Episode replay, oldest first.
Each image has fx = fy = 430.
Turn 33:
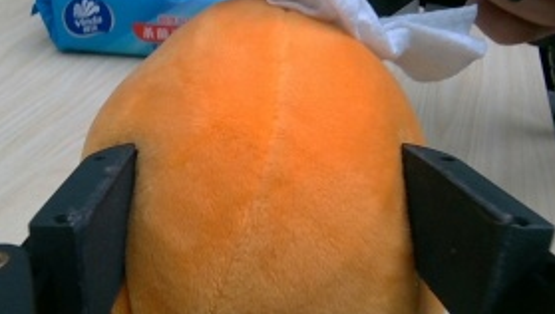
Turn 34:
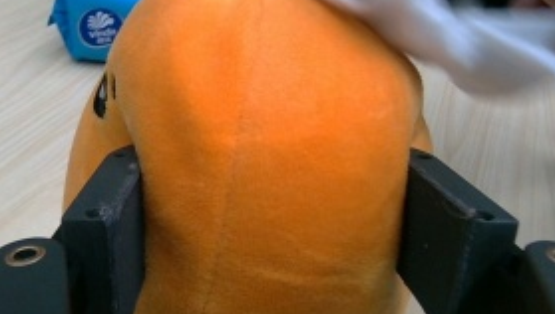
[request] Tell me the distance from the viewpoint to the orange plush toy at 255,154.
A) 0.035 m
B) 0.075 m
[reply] B
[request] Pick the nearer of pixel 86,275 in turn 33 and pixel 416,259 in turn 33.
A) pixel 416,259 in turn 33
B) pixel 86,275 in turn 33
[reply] B
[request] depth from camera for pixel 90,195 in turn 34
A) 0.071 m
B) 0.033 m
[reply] A
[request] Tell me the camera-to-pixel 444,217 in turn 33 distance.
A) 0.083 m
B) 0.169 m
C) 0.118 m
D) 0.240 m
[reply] A
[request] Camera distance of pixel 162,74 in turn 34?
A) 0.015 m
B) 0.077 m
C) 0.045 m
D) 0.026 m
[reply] B
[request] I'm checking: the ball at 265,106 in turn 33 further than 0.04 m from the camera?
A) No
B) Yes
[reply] B
